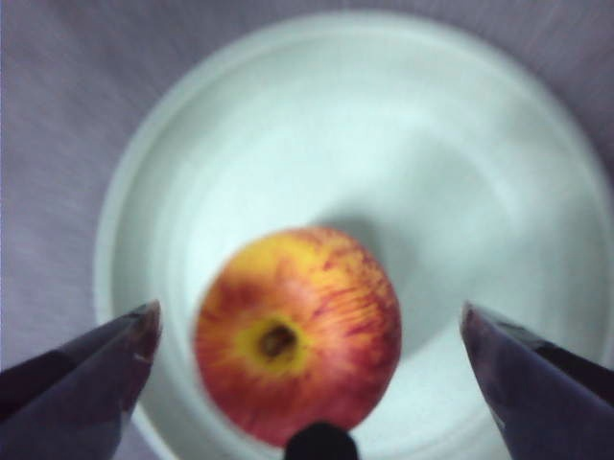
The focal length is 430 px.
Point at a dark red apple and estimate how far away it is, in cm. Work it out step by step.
Position in the image: (298, 331)
Opposite edges: (195, 362), (399, 307)
Apparent size = sqrt((399 - 195)^2 + (362 - 307)^2) = 211 px
Physical size: about 6.3 cm
Depth = focal length * physical size / apparent size = 430 * 6.3 / 211 = 12.8 cm
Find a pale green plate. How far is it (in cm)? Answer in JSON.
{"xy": [461, 172], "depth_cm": 17.7}
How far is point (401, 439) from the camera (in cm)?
18.0
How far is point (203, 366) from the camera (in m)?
0.127
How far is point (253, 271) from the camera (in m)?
0.124
